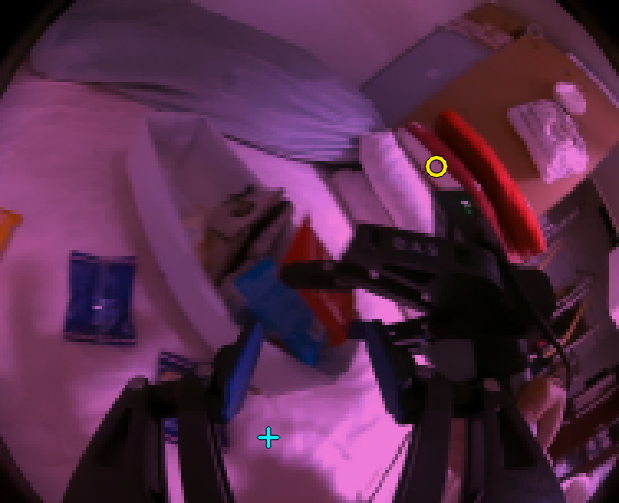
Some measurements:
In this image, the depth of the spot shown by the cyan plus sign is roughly 0.217 metres.
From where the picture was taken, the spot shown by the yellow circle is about 0.474 metres away.
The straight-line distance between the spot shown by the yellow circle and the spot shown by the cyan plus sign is 0.599 metres.
